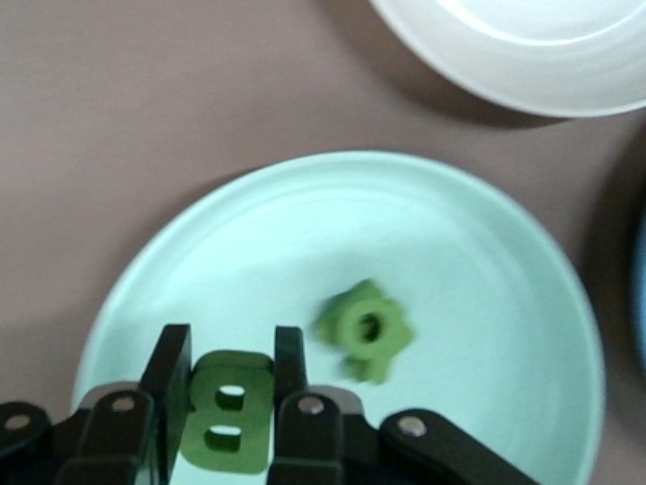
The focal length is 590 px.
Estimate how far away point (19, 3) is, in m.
0.21
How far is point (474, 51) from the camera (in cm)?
22.2
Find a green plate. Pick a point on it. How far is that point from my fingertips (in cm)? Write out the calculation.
Where the fingertips would meet: pixel (231, 378), depth ≈ 16.4 cm
Green plate: pixel (502, 357), depth ≈ 24.0 cm
Forward = object depth - fingertip depth = 24.0 - 16.4 = 7.6 cm
Right of the fingertips ≈ 10.6 cm
Down from the fingertips ≈ 2.1 cm
Straight-line distance = √(forward² + right² + down²) = √(7.6² + 10.6² + 2.1²) = 13.2 cm
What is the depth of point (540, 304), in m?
0.23
